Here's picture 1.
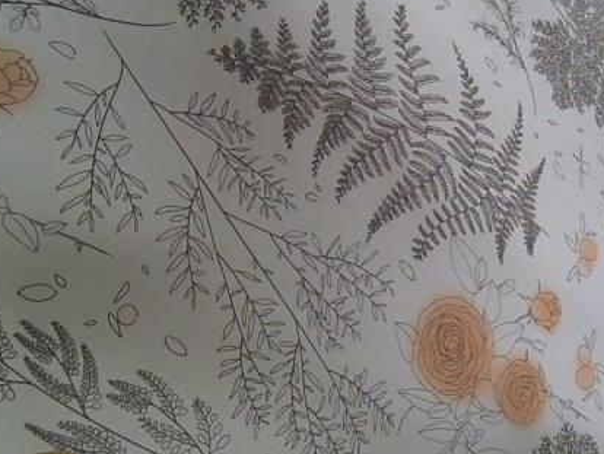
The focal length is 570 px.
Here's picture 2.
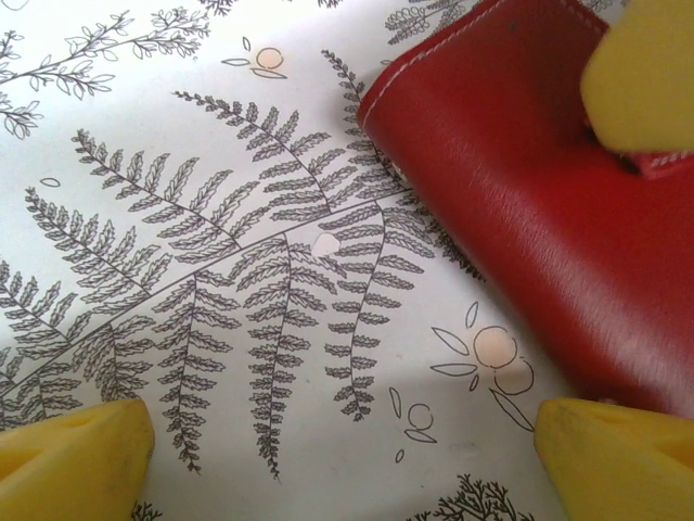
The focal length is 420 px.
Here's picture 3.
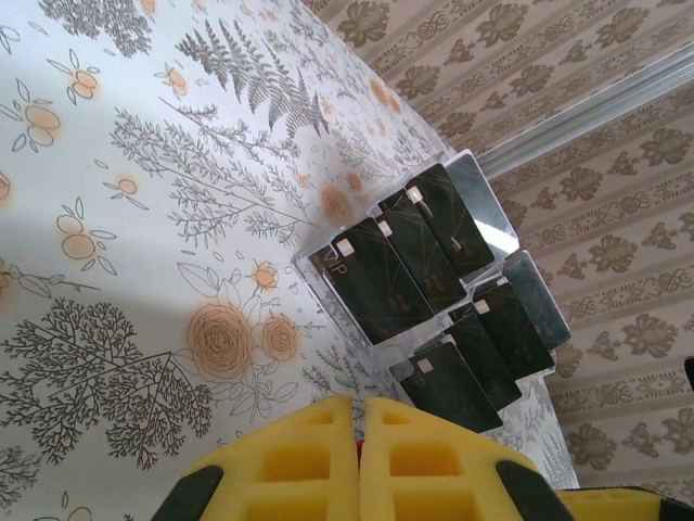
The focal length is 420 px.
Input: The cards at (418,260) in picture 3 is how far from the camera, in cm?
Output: 30.0 centimetres.
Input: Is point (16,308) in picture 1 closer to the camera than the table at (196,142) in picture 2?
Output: No.
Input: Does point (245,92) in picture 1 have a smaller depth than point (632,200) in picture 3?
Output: Yes.
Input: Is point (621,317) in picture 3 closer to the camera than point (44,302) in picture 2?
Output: No.
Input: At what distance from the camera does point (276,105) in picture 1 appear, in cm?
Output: 20.2 centimetres.
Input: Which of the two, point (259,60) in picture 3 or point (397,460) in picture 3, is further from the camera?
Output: Point (259,60) in picture 3.
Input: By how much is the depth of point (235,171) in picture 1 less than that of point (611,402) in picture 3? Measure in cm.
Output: 44.5 centimetres.
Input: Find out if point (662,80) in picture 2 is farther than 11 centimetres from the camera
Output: No.
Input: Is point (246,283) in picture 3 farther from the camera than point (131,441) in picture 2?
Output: Yes.
